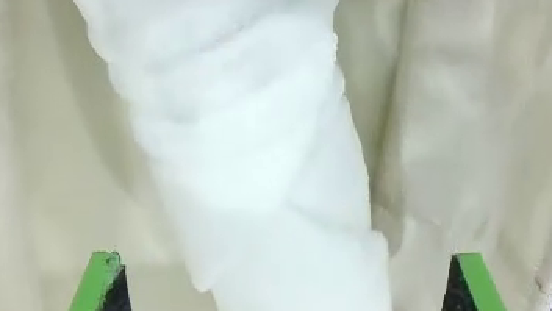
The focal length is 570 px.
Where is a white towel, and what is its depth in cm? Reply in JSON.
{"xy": [250, 121], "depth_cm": 16.9}
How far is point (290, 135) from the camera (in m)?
0.177
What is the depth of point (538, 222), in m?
0.211
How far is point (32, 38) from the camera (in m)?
0.212
